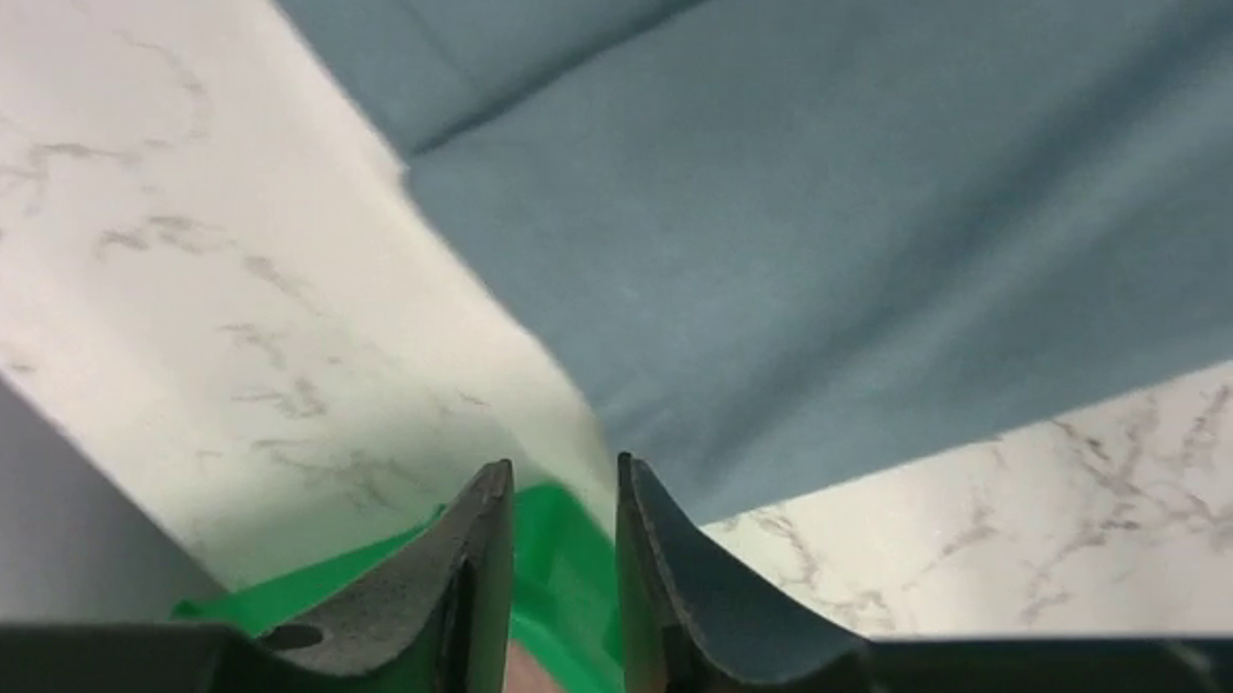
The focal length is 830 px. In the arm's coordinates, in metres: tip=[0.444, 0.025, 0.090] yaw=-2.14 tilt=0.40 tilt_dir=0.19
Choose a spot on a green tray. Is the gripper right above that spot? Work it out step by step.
Green tray: pixel (565, 595)
Going straight down, the gripper lands at: (648, 284)
Offset right in the image ~ -0.010 m
Offset up in the image ~ -0.077 m
Image right, in the arm's axes = (cos(yaw), sin(yaw)) = (cos(-2.14), sin(-2.14)) = (-0.539, -0.842)
Image up, in the arm's axes = (-sin(yaw), cos(yaw)) = (0.842, -0.539)
Move = offset right * image right + offset up * image up = -0.010 * (-0.539, -0.842) + (-0.077) * (0.842, -0.539) = (-0.059, 0.050) m
New position = tip + move = (0.444, 0.025) + (-0.059, 0.050) = (0.385, 0.075) m
Distance to move = sqrt((-0.059)**2 + 0.050**2) = 0.077 m
Lined up (within 0.02 m)? 0.077 >= 0.02, so no
